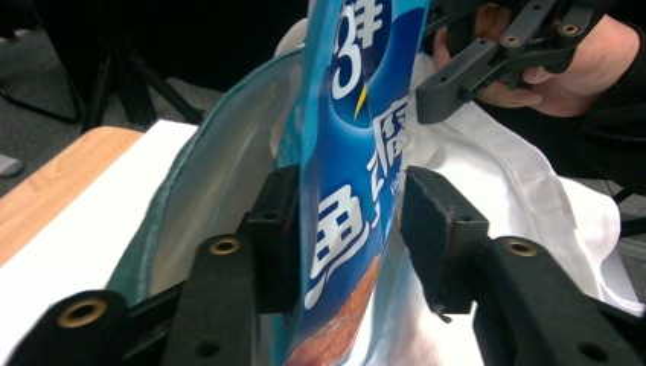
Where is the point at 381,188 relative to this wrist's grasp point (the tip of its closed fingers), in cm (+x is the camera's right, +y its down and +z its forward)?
(1.9, -0.5, 4.8)

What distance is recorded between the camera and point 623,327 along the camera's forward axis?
5.9cm

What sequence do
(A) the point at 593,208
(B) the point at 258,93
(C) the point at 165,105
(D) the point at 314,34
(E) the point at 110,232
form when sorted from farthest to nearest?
(C) the point at 165,105 → (E) the point at 110,232 → (A) the point at 593,208 → (B) the point at 258,93 → (D) the point at 314,34

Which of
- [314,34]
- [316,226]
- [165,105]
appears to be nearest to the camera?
[314,34]

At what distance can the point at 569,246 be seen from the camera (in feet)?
0.70

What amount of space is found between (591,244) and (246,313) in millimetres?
240

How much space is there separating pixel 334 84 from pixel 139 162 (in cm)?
32.2

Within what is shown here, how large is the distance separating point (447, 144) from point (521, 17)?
0.416 ft

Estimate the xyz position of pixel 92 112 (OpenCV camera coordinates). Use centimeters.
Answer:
(-82.2, -25.4, 116.8)

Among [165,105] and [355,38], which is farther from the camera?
[165,105]

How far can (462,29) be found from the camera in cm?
20.8

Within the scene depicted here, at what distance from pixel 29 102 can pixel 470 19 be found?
181.0 centimetres

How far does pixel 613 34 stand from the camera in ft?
0.70

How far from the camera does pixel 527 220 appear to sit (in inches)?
9.61

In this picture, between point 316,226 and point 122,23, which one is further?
point 122,23

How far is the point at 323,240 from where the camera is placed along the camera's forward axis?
119mm

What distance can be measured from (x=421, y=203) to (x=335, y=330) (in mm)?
94

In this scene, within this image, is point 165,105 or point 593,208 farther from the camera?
point 165,105

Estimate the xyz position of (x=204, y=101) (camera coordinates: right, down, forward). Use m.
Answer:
(-0.500, -0.347, 1.396)

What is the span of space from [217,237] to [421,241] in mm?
53

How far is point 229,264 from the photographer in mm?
66

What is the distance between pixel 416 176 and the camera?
0.314 ft

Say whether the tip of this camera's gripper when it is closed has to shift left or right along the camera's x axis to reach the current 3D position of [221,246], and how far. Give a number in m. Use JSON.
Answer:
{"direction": "left", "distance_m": 0.032}

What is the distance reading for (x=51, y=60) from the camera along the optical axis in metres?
1.67

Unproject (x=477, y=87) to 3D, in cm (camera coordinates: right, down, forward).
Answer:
(7.3, -4.5, 15.5)

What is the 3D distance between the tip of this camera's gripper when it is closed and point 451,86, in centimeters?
7.8

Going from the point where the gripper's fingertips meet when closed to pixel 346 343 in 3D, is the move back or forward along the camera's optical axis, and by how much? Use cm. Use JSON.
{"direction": "forward", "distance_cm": 6.7}
